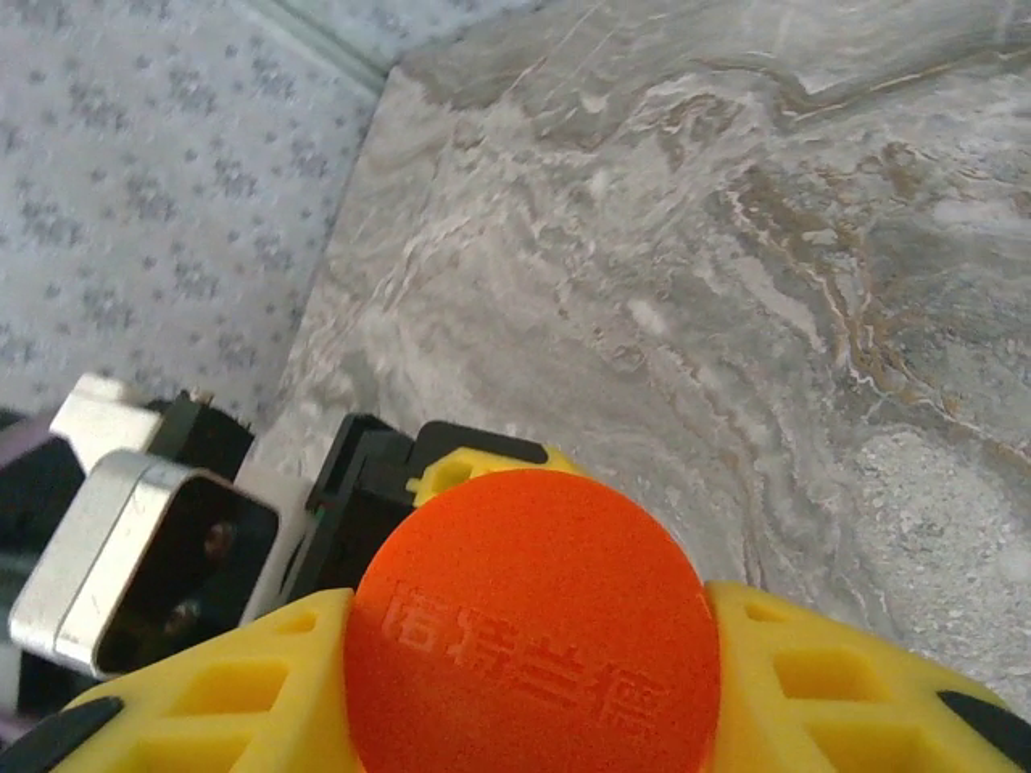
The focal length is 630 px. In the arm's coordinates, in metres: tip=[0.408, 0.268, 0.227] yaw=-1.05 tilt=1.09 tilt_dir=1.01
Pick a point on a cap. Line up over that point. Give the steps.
Cap: at (532, 620)
Going straight down, the gripper lands at: (524, 625)
Error right in the image ≈ 0.011 m
Error up in the image ≈ -0.001 m
Image right, in the arm's axes = (cos(yaw), sin(yaw)) = (cos(-1.05), sin(-1.05)) = (0.498, -0.867)
Image up, in the arm's axes = (-sin(yaw), cos(yaw)) = (0.867, 0.498)
Move = error right × image right + error up × image up = 0.011 × (0.498, -0.867) + (-0.001) × (0.867, 0.498) = (0.005, -0.010) m
New position = tip + move = (0.408, 0.268) + (0.005, -0.010) = (0.413, 0.258) m
Distance to move = √(0.005² + (-0.010)²) = 0.011 m
Lined up to begin with (within 0.02 m)? 0.011 < 0.02, so yes
